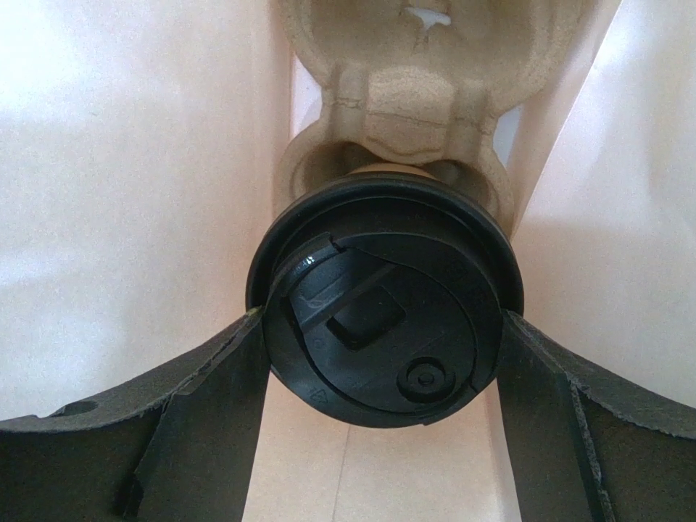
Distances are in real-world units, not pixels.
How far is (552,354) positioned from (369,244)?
0.053 m

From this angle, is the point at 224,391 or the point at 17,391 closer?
the point at 224,391

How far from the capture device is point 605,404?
0.075m

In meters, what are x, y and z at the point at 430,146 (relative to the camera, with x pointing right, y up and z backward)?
(0.031, 0.043, -0.176)

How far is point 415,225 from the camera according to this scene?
4.94 inches

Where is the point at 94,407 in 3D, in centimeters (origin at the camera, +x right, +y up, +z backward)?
(-4.1, -2.4, -7.9)

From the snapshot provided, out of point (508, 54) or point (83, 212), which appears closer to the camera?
point (508, 54)

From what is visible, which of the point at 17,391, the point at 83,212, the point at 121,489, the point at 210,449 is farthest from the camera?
the point at 17,391

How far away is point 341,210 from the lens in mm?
135

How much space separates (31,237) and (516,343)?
9.66 inches

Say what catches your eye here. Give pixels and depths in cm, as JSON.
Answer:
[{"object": "takeout coffee", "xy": [386, 304], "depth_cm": 13.3}]

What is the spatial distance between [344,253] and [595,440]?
0.074 m

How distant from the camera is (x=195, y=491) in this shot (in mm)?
91

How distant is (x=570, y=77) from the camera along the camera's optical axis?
194 mm

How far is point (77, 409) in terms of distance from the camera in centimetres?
8.1

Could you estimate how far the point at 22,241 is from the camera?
0.253 m

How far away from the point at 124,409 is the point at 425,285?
78mm

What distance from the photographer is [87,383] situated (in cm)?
26.1
